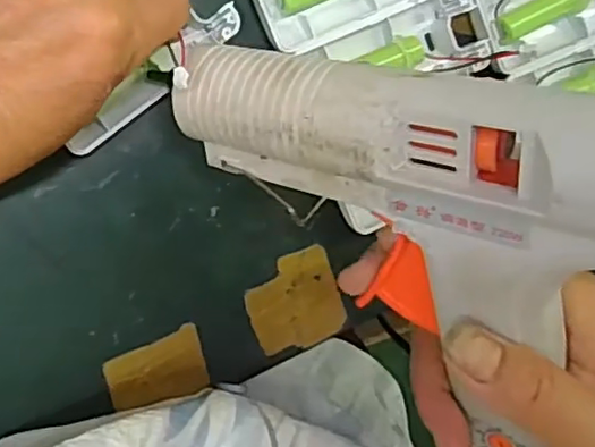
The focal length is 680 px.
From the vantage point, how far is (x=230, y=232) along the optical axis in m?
0.319

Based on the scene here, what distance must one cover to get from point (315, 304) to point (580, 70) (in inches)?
6.92

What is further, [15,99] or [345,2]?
[345,2]

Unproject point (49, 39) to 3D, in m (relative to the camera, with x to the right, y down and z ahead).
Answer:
(-0.079, -0.058, 0.201)

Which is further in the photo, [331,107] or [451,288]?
[451,288]

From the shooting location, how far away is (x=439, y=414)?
27.7 cm

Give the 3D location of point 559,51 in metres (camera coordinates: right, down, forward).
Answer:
(0.126, -0.086, 0.345)

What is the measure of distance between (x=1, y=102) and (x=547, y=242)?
172 mm

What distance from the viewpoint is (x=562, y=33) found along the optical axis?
34.8cm

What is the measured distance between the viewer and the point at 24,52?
0.201 metres

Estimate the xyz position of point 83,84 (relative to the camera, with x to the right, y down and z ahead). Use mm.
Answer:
(-70, -45, 211)

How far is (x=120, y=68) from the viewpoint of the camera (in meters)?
0.218

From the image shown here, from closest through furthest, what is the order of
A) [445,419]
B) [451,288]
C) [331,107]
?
[331,107], [451,288], [445,419]

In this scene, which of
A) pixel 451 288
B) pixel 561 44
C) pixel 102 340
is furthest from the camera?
pixel 561 44

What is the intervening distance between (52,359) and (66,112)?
13.5 centimetres

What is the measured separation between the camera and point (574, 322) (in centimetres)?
25.2

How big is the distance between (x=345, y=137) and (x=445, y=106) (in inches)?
1.31

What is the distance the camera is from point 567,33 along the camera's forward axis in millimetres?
348

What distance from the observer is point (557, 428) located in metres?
0.233

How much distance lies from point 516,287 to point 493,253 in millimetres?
13

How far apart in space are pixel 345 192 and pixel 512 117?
6.7 cm

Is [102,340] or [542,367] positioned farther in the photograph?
[102,340]

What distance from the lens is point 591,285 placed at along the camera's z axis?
251 millimetres
